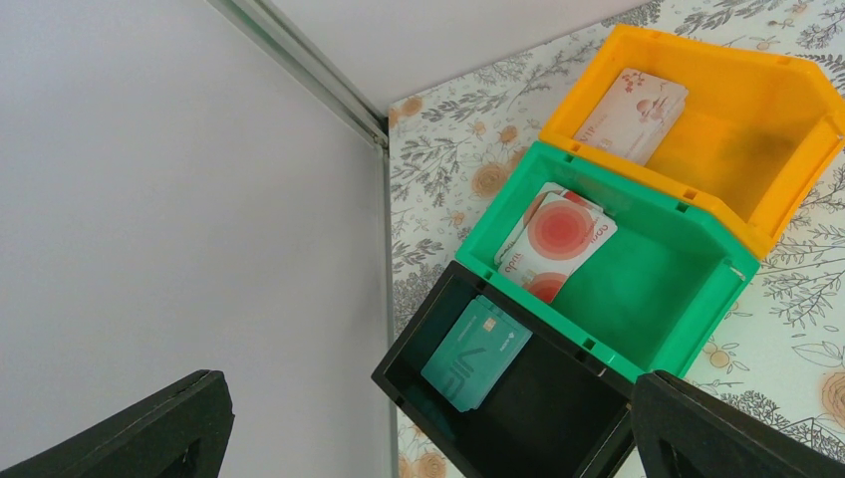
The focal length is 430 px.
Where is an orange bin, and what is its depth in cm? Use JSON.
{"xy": [752, 143], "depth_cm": 35.0}
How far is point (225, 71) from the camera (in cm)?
38.4
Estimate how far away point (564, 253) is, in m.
0.355
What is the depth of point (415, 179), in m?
0.501
